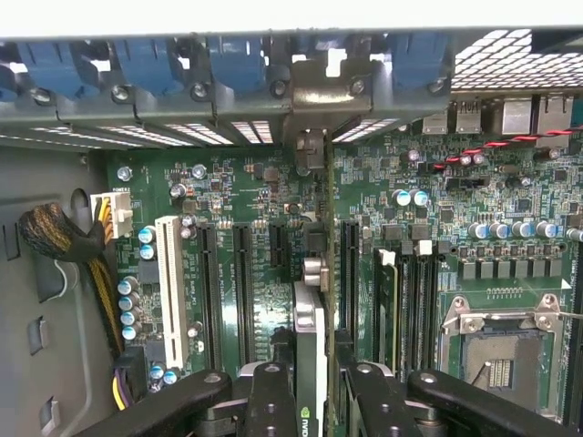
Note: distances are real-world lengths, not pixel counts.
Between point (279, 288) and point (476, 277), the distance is 12 centimeters.
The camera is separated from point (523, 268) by 21 centimeters.
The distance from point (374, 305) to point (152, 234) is 14 centimeters.
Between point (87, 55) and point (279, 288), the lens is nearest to point (87, 55).
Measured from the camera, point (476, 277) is 21 centimeters away.
